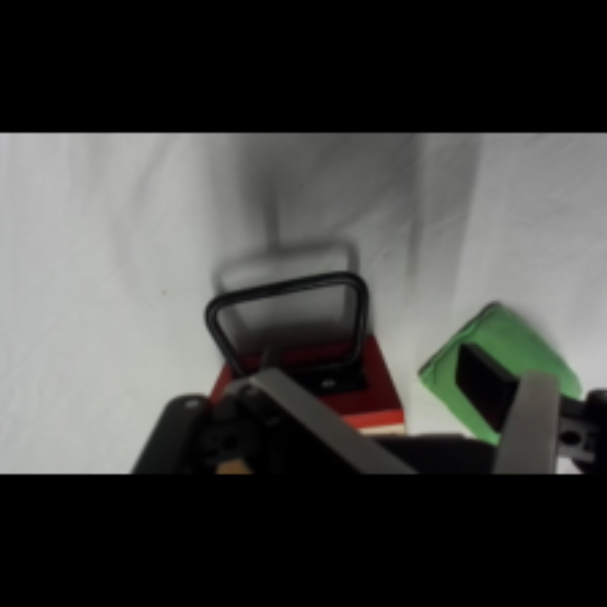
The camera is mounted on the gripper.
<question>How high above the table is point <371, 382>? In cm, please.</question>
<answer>approximately 6.0 centimeters</answer>
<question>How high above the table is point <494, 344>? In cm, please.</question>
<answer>approximately 1.9 centimeters</answer>
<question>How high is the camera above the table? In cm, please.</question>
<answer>approximately 22.0 centimeters</answer>
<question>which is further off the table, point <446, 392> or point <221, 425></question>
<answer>point <221, 425></answer>
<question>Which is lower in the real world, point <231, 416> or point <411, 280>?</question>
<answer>point <411, 280></answer>
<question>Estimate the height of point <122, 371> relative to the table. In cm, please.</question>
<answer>approximately 0.0 centimeters</answer>
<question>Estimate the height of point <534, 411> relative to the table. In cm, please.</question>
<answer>approximately 15.4 centimeters</answer>
